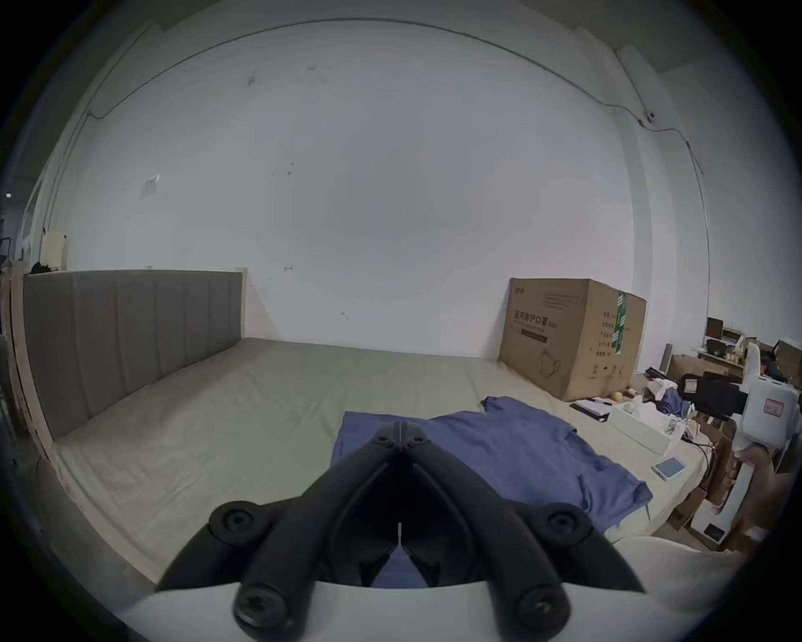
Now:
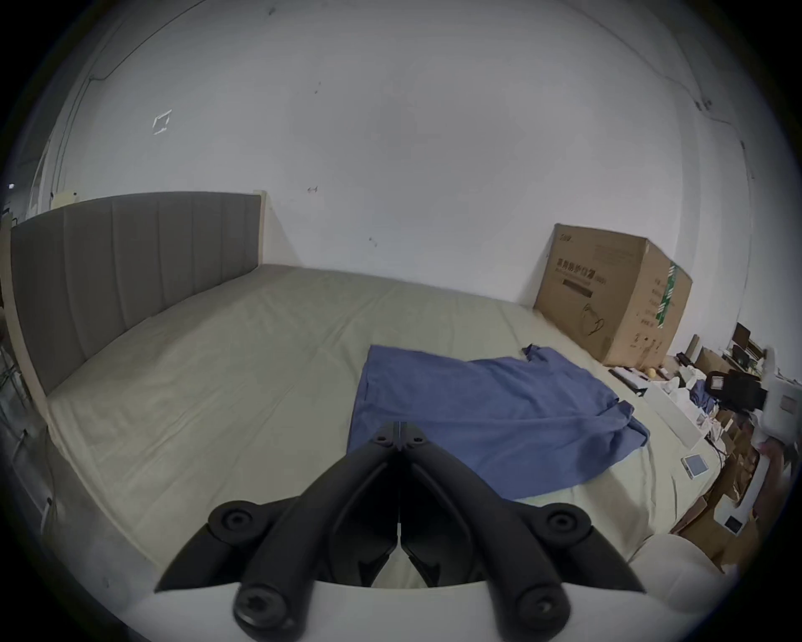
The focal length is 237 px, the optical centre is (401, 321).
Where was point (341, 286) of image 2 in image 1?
[317, 358]
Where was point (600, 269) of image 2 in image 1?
[551, 315]
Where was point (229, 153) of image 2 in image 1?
[212, 228]
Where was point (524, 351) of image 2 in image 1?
[482, 404]
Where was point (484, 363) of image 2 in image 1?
[443, 419]
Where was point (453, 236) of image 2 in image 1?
[416, 305]
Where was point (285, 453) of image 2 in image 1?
[281, 496]
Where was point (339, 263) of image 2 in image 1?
[315, 336]
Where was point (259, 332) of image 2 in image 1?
[250, 404]
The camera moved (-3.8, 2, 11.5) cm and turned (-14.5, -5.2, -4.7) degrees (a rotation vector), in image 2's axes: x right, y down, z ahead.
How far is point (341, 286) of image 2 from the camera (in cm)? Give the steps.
Same point in image 1: (317, 358)
Lens distortion: small
Without the rotation = (317, 358) rotated by (14.5, 5.2, 4.7) degrees = (341, 292)
Shift in y = 292 − 286 = 6 px, too small to triangulate
Depth by eye ≈ 90.9 cm
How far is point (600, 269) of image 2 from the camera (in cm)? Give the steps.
Same point in image 1: (551, 315)
Lens distortion: too large to triangulate
Depth by eye ≈ 72.7 cm
